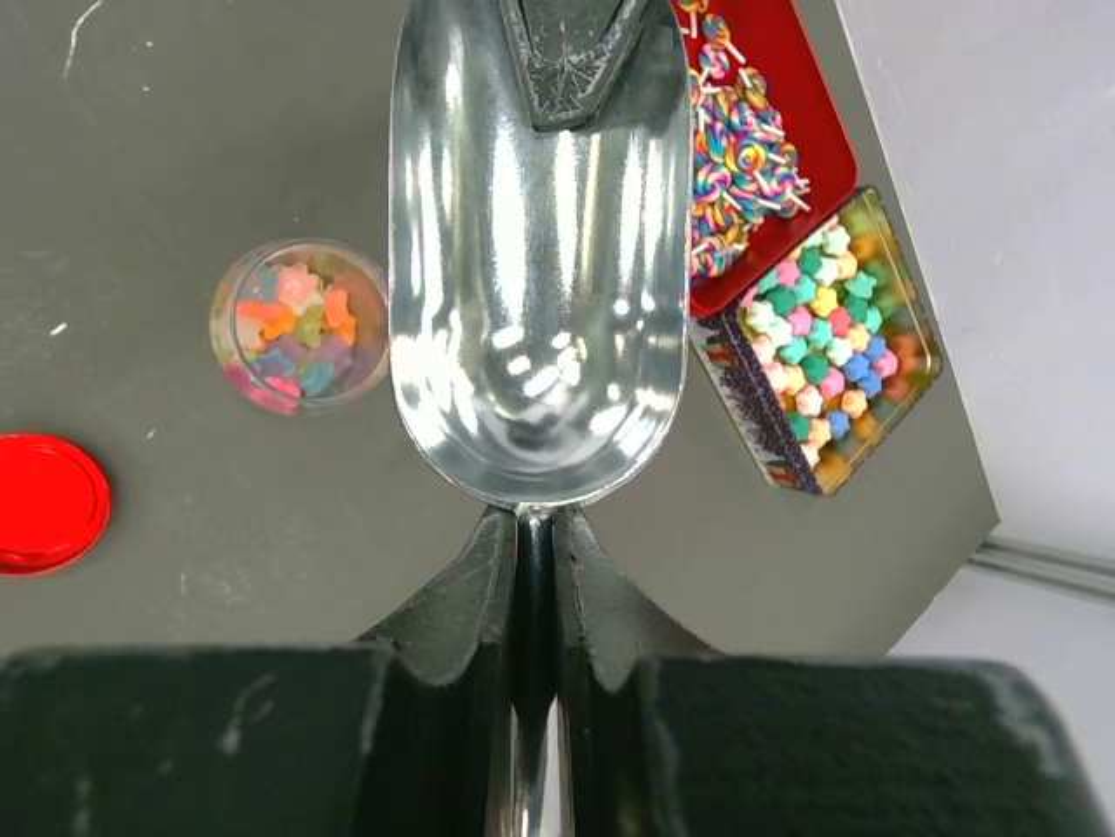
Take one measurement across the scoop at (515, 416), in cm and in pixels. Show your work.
Real size ≈ 5.3 cm
Opposite edges: (401, 416), (673, 416)
Apparent size = 673 − 401 = 272 px
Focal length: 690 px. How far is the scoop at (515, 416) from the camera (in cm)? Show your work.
Distance from the camera = focal length × real size ÷ apparent size = 690 × 5.3 ÷ 272 = 13.4 cm
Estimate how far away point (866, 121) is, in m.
0.57
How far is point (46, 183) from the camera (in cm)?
31.0
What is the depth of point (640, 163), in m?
0.13
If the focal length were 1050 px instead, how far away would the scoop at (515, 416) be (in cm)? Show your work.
Distance from the camera = focal length × real size ÷ apparent size = 1050 × 5.3 ÷ 272 = 20.5 cm
